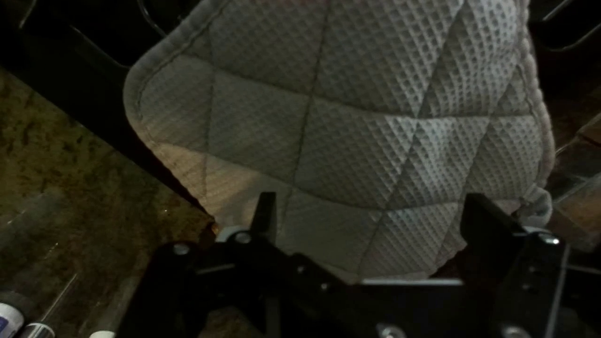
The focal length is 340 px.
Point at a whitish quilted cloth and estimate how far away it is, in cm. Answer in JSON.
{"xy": [351, 104], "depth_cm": 15.3}
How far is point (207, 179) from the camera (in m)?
0.194
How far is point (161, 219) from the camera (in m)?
0.344
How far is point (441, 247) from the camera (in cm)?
20.4
